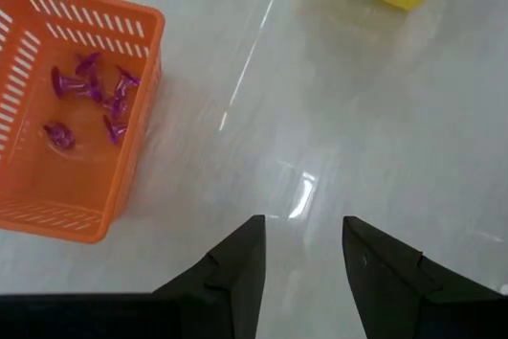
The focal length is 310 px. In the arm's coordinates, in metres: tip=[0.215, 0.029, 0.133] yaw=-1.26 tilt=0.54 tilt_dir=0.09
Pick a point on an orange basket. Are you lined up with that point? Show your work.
Orange basket: at (48, 192)
Going straight down, the gripper lands at: (267, 231)
Error right in the image ≈ -0.163 m
Error up in the image ≈ 0.028 m
Image right, in the arm's axes = (cos(yaw), sin(yaw)) = (cos(-1.26), sin(-1.26)) = (0.306, -0.952)
Image up, in the arm's axes = (-sin(yaw), cos(yaw)) = (0.952, 0.306)
Move = error right × image right + error up × image up = -0.163 × (0.306, -0.952) + 0.028 × (0.952, 0.306) = (-0.023, 0.164) m
Target = tip + move = (0.215, 0.029) + (-0.023, 0.164) = (0.192, 0.193) m
Length of the move = √((-0.023)² + 0.164²) = 0.166 m
Lined up (within 0.02 m)? 0.166 ≥ 0.02, so no
